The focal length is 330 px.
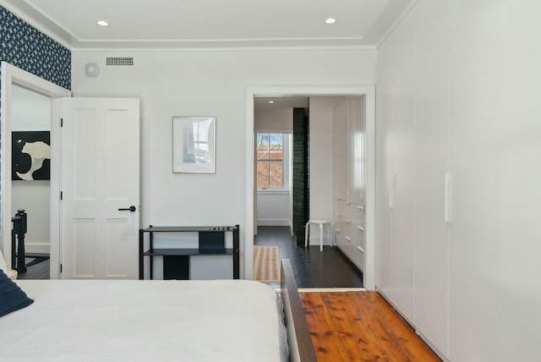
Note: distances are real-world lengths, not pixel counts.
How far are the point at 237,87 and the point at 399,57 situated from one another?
1.64 metres

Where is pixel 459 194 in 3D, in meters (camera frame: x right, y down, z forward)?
(1.13, 0.08, 1.97)

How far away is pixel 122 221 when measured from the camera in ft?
11.2

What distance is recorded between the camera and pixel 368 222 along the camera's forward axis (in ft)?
11.7

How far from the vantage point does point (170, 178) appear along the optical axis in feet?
11.8

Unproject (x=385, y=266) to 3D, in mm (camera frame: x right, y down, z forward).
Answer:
(1139, 844, 3271)

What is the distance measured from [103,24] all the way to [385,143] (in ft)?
9.43

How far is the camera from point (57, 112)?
3.38 metres

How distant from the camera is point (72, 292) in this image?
173cm

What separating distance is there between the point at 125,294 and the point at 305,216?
4836mm

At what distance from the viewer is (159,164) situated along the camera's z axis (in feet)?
11.8

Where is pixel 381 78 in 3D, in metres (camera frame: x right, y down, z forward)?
(1.13, -1.04, 3.34)

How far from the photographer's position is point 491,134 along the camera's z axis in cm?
167

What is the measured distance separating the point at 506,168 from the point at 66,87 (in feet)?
13.0

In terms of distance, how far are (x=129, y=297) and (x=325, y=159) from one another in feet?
15.2

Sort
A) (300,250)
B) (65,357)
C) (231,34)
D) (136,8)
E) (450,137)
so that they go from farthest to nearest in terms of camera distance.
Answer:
(300,250), (231,34), (136,8), (450,137), (65,357)

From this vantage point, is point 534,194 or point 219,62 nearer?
point 534,194

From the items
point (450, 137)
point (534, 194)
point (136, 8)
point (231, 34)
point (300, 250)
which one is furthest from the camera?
point (300, 250)

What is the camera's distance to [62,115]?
338 centimetres

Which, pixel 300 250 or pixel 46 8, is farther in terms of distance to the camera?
pixel 300 250

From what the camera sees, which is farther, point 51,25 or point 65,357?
point 51,25

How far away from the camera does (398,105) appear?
2.89 m

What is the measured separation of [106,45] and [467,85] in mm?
3406
